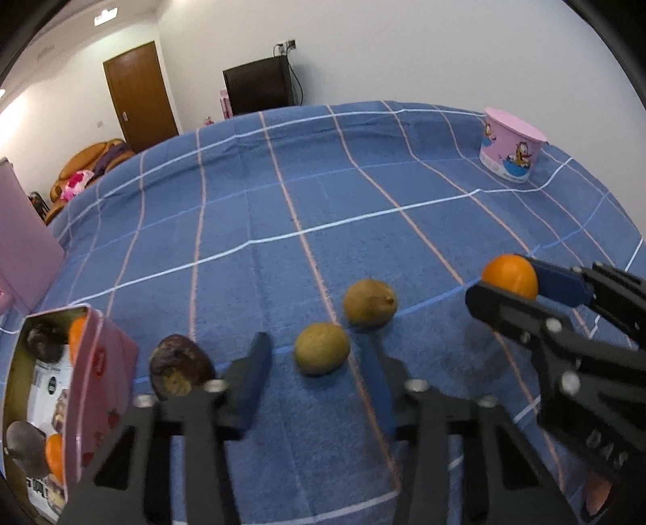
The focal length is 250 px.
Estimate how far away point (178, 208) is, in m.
0.243
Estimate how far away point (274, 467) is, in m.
0.089
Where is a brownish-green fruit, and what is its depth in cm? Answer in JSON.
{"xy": [321, 347], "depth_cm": 11.1}
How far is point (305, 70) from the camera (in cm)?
111.7
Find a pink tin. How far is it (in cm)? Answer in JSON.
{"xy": [510, 162], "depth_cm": 22.8}
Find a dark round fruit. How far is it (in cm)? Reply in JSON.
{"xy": [180, 365], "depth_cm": 10.1}
